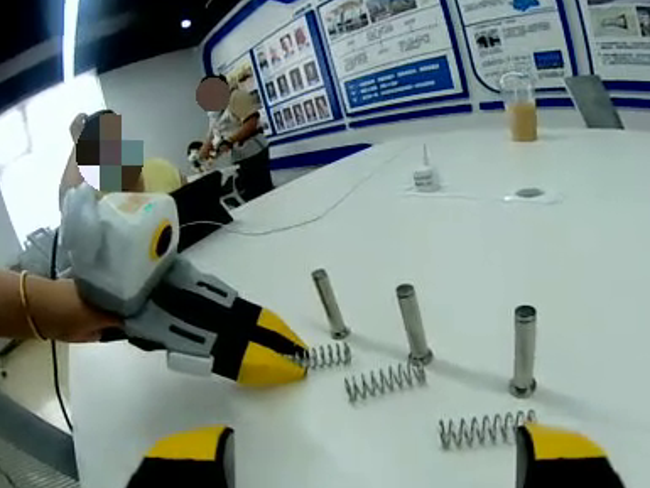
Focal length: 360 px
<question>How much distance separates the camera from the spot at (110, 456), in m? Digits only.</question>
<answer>0.21</answer>
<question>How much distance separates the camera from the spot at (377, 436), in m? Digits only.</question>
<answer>0.18</answer>
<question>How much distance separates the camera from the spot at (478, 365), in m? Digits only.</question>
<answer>0.20</answer>
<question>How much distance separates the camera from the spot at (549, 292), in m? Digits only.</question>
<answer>0.24</answer>
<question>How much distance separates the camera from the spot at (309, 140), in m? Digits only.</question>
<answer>3.54</answer>
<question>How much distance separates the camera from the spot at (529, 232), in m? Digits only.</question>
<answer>0.34</answer>
